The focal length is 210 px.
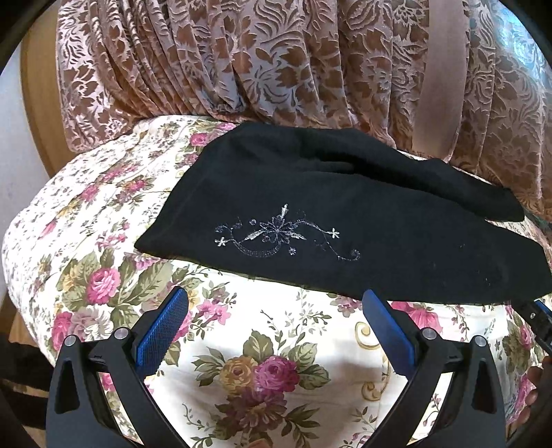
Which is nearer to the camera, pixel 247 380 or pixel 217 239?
pixel 247 380

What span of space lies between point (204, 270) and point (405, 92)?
1.729ft

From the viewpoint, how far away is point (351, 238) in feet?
0.723

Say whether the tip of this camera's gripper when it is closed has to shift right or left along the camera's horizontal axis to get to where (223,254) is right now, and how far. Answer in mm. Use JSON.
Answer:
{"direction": "left", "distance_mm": 52}

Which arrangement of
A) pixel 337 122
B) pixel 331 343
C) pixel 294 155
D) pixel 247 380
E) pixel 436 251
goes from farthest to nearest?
1. pixel 337 122
2. pixel 294 155
3. pixel 436 251
4. pixel 331 343
5. pixel 247 380

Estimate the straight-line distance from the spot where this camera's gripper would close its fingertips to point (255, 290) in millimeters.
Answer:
64

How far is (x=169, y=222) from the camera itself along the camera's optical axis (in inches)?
9.64

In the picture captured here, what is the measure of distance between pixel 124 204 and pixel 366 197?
37.3 cm

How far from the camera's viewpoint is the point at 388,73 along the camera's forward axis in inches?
11.17

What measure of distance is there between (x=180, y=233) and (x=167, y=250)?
25 mm

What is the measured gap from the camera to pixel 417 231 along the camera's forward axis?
0.229 meters

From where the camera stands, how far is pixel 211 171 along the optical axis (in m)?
0.313

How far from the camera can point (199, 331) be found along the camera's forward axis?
158mm

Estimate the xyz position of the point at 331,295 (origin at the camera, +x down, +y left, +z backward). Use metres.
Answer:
(0.059, -0.050, -0.186)

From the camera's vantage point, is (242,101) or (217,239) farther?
(242,101)

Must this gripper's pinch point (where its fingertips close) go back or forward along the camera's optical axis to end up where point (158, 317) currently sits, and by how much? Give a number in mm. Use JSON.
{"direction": "back", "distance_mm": 52}

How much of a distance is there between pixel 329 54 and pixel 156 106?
0.462 m

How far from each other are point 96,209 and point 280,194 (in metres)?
0.318

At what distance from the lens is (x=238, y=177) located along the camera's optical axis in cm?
29.3

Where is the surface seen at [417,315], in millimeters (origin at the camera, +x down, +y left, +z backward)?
(83, -139, -163)

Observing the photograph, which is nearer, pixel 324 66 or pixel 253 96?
pixel 324 66

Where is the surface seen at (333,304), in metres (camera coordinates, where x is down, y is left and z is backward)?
(0.067, -0.051, -0.179)

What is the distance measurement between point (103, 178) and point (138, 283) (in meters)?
0.314

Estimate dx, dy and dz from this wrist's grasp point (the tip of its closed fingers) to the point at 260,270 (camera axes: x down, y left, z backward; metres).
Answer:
(0.002, 0.014, -0.065)

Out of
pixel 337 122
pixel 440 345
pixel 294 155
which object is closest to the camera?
pixel 440 345

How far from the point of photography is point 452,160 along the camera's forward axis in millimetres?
422

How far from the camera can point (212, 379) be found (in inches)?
5.11
